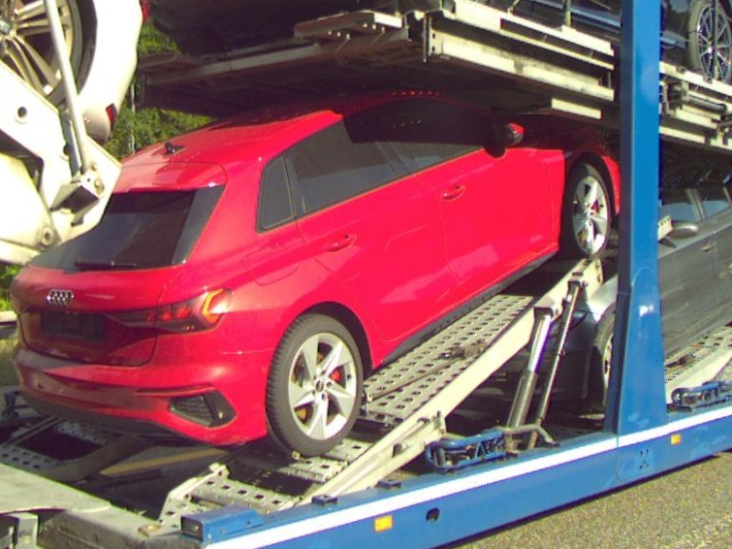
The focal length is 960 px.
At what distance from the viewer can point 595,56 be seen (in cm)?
572

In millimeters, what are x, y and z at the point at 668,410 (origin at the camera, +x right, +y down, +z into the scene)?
(1946, 864, 7028)

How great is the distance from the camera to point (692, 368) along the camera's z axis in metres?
7.28

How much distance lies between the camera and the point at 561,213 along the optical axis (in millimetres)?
6107

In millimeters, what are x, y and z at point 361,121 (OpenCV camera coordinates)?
(-36, -755, 5018)

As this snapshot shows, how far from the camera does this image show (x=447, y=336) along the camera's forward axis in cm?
557

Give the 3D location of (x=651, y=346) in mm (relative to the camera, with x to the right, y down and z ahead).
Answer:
(1572, 390, 5993)

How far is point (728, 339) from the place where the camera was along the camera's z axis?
797 cm

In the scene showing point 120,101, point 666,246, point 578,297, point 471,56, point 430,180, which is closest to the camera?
point 120,101

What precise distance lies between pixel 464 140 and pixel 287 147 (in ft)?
4.26

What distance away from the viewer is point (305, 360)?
448 cm

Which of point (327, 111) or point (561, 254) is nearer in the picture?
point (327, 111)

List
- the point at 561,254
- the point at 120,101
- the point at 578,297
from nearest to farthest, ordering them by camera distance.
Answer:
the point at 120,101 < the point at 578,297 < the point at 561,254

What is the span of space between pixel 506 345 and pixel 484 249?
53cm

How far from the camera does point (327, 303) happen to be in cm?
484

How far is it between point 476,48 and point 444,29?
0.58 ft

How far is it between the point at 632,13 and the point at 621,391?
79.9 inches

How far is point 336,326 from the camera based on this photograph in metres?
4.55

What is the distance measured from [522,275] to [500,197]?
0.82 m

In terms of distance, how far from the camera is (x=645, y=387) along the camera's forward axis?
594 cm

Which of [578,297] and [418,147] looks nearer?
[418,147]

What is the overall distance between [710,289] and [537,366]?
1.97 meters
